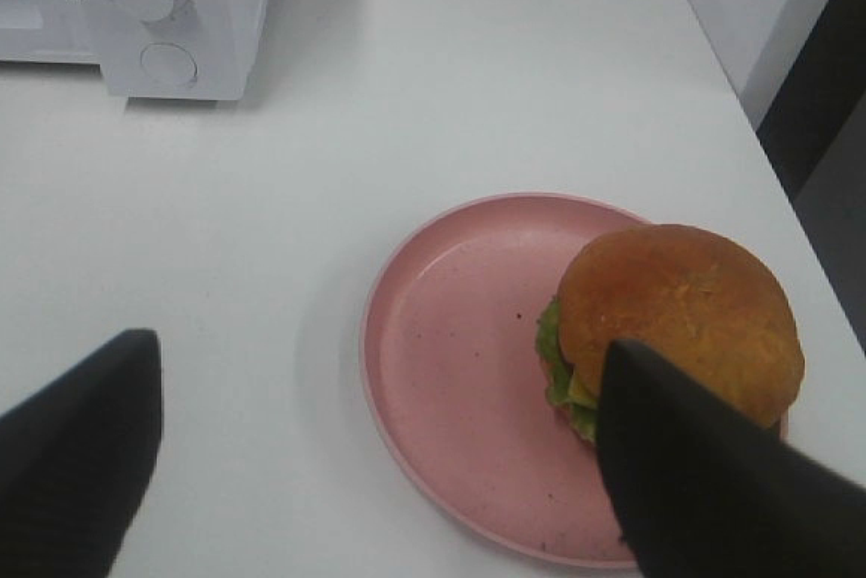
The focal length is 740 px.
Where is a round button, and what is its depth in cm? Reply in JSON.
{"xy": [167, 63], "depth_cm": 47.5}
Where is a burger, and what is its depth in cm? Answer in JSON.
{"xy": [675, 287], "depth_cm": 31.5}
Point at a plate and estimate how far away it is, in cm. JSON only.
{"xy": [453, 377], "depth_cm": 37.4}
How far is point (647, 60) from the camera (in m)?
0.558
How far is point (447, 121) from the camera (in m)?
0.507
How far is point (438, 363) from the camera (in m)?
0.378
